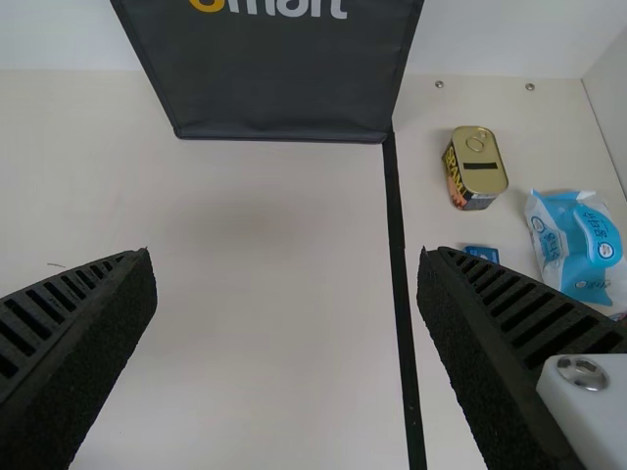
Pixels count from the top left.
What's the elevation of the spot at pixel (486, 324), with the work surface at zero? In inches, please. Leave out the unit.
13.9
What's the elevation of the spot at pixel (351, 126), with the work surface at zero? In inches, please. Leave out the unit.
1.0
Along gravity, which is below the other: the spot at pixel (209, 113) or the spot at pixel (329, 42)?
spot at pixel (209, 113)
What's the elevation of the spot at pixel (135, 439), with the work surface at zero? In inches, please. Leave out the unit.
0.0
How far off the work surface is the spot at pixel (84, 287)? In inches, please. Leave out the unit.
13.5
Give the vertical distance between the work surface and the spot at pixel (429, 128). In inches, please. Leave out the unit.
0.0
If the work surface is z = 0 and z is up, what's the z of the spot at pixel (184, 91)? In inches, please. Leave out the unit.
3.1
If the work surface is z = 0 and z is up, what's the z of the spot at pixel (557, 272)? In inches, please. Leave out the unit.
1.5
